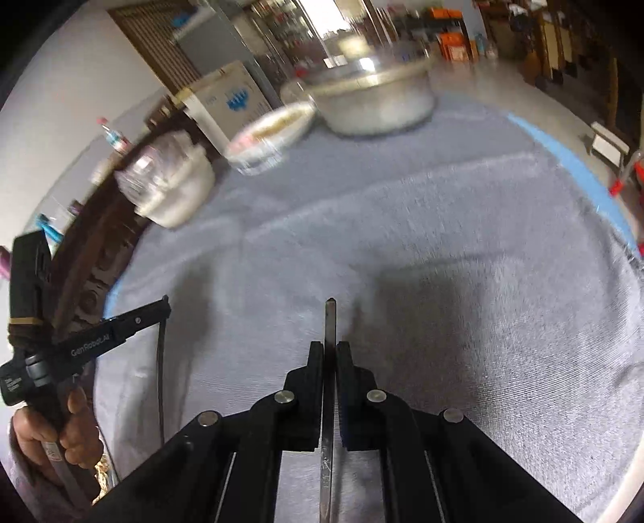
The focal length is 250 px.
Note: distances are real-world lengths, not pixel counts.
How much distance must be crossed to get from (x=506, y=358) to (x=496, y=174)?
18.0 cm

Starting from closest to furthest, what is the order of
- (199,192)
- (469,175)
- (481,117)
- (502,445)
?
(502,445) → (469,175) → (481,117) → (199,192)

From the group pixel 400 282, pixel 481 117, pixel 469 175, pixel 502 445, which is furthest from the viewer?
pixel 481 117

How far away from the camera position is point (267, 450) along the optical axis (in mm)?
55

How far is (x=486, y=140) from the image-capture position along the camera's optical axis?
0.215 meters

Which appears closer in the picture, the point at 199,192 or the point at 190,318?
the point at 190,318

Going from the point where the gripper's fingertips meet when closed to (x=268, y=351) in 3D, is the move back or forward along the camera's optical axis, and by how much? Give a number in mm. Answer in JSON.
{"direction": "forward", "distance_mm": 63}

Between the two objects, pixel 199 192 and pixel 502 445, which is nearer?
pixel 502 445

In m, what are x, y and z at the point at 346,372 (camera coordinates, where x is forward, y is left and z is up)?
(0.097, -0.008, -0.036)

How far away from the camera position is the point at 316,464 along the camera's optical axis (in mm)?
133

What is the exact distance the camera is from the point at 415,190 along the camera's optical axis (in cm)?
21.6

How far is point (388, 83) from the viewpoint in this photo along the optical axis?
221 millimetres

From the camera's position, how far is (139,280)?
14.65 inches

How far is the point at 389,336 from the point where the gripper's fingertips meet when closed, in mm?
52

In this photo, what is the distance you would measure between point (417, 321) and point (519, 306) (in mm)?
75

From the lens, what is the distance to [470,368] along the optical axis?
128mm

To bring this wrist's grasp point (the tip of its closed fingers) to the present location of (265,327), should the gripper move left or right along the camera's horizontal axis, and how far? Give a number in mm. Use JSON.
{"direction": "left", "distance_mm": 53}

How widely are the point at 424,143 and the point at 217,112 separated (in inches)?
67.21

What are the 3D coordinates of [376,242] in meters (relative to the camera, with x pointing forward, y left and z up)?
(0.203, -0.042, 0.034)

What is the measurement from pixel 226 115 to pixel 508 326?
197.5 cm

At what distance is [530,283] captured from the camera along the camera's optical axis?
13.3 centimetres

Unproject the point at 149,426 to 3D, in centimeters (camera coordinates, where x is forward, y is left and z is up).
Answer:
(20.0, 20.9, -16.8)

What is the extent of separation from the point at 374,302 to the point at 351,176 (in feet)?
0.527

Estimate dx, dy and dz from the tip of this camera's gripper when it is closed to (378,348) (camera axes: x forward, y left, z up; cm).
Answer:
(3.1, -3.4, -0.7)

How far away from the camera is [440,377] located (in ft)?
0.440

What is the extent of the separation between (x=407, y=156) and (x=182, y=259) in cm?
33.9

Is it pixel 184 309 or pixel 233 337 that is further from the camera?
pixel 184 309
